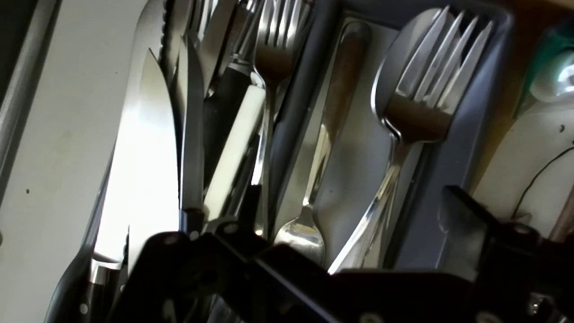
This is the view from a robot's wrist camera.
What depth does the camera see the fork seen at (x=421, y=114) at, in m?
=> 0.215 metres
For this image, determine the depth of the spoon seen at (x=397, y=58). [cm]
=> 21.3 centimetres
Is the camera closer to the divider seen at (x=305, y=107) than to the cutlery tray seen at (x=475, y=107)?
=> nope
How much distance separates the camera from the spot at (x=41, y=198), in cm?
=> 25.4 centimetres
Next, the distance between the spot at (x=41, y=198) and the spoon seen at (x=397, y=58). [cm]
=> 28.0 centimetres
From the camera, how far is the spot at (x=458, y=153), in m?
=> 0.201 metres
